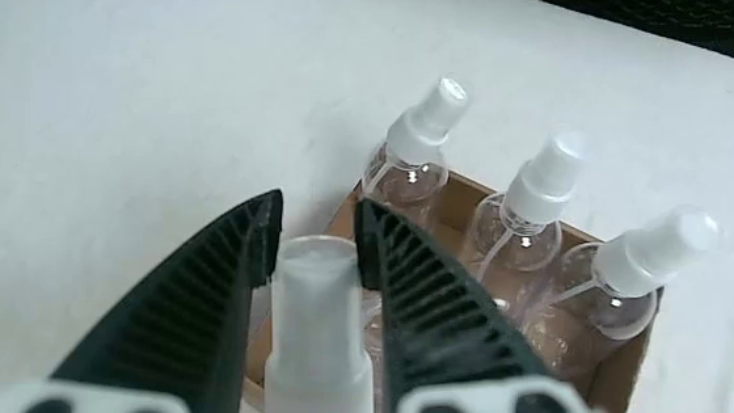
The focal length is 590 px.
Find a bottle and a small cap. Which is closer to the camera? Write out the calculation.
Bottle: at (569, 307), depth ≈ 27.2 cm
Small cap: at (543, 186), depth ≈ 23.6 cm
Comparison: 23.6 < 27.2
Closer to the camera: small cap
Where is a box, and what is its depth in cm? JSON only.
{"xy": [607, 390], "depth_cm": 29.9}
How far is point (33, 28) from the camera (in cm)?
53.3
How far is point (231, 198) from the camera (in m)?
0.420
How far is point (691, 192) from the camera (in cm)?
41.7
